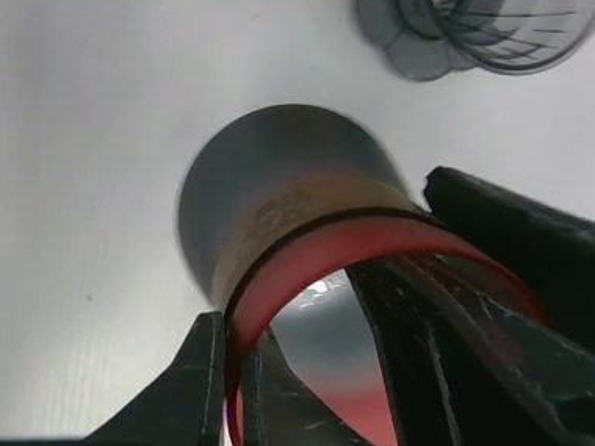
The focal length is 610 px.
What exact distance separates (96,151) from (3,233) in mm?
65

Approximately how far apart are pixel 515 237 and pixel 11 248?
0.257 m

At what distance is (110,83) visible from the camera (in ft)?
1.037

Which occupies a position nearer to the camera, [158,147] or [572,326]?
[572,326]

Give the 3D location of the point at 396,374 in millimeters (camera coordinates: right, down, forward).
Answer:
(24, 37, 150)

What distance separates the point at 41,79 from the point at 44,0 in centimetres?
3.9

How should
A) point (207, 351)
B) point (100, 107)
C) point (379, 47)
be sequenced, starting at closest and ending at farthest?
1. point (207, 351)
2. point (100, 107)
3. point (379, 47)

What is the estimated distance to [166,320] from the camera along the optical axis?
338 mm

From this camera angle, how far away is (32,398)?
318 millimetres

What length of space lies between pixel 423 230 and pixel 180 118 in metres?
0.223

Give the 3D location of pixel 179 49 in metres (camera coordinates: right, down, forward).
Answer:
(-0.063, -0.093, 0.326)

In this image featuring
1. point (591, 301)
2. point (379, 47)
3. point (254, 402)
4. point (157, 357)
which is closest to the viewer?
point (254, 402)

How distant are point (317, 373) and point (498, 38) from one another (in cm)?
22.6

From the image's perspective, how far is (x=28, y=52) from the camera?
0.989 ft

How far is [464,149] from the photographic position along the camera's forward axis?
0.387 meters

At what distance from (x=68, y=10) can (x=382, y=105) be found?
0.595ft

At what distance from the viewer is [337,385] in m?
0.184

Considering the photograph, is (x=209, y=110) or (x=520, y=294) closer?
(x=520, y=294)

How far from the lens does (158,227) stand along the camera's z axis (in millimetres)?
332

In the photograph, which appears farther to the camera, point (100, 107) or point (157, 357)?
point (157, 357)

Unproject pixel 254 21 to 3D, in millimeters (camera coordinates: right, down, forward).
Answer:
(-24, -110, 338)

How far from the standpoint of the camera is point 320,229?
0.136 metres

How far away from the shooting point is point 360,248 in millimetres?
125
